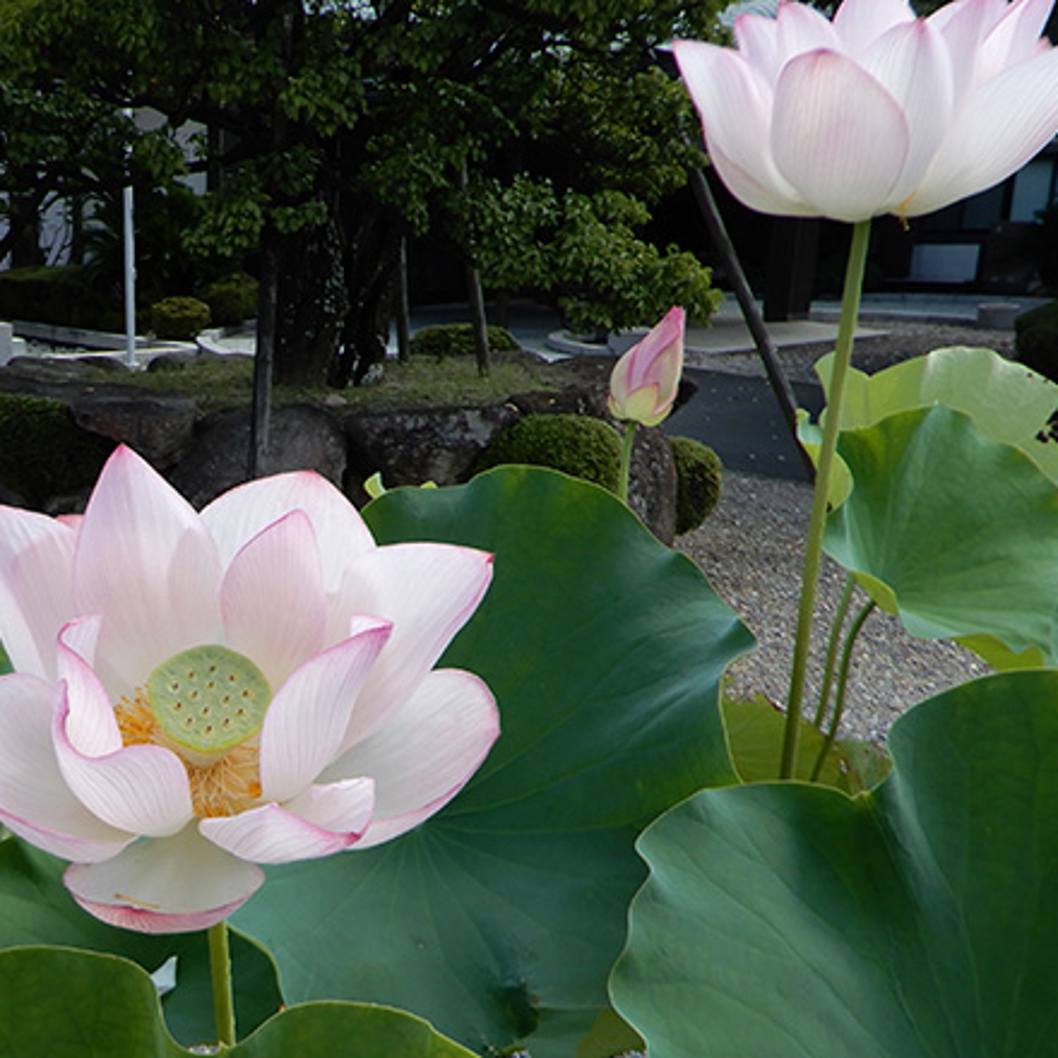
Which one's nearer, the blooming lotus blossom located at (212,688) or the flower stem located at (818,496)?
the blooming lotus blossom
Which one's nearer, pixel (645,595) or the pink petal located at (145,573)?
the pink petal located at (145,573)
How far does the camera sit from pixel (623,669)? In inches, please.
39.4 in
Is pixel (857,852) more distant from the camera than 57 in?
no
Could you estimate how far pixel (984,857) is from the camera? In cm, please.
83.9 cm
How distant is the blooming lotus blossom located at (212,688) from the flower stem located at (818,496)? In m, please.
0.332 m
